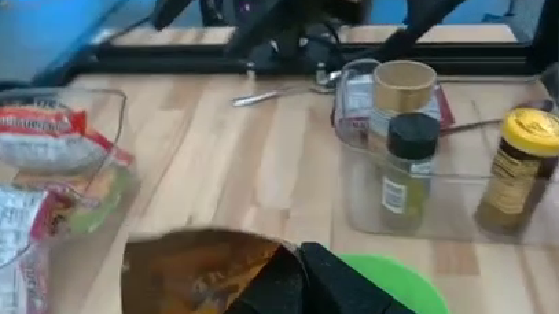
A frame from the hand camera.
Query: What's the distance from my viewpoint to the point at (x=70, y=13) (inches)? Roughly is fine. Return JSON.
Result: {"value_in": 142}
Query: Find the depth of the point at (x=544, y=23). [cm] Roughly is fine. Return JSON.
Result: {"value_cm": 61}
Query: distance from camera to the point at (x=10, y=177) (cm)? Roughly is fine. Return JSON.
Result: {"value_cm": 54}
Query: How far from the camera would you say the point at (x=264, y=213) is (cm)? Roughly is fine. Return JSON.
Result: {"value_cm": 47}
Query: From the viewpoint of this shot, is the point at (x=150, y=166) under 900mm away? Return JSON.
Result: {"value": true}
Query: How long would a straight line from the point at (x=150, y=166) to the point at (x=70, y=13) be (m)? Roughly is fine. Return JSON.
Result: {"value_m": 3.63}
